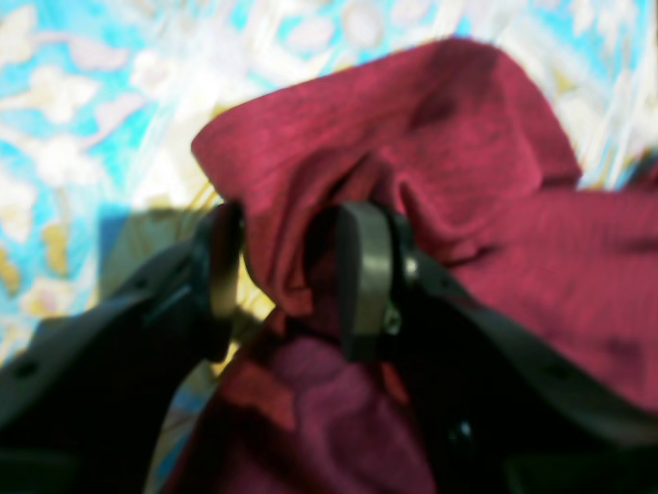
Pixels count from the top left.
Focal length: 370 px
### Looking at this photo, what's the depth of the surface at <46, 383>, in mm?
approximately 52 millimeters

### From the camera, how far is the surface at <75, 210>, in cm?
approximately 10.4 centimeters

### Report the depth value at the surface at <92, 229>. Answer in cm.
approximately 10.5 centimeters

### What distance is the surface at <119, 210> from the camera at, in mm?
approximately 108 millimeters

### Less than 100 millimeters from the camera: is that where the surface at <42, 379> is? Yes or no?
yes

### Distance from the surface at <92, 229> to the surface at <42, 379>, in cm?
approximately 6.5 centimeters

